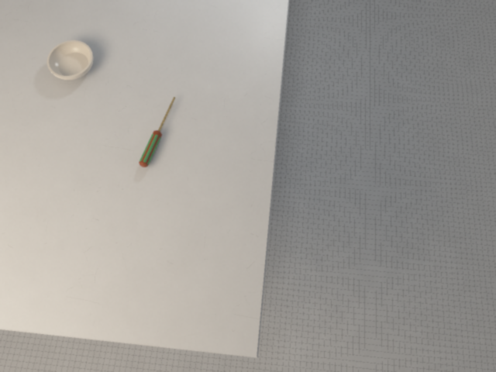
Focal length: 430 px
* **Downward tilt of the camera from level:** 69 deg
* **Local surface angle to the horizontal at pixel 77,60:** 0 deg
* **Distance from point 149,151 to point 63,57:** 26.7 cm
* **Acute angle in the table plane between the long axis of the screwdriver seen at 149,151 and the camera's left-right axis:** 71 deg
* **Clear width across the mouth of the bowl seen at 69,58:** 7.5 cm
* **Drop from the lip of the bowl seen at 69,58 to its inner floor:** 1.7 cm
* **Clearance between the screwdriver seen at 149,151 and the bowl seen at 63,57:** 16.2 cm
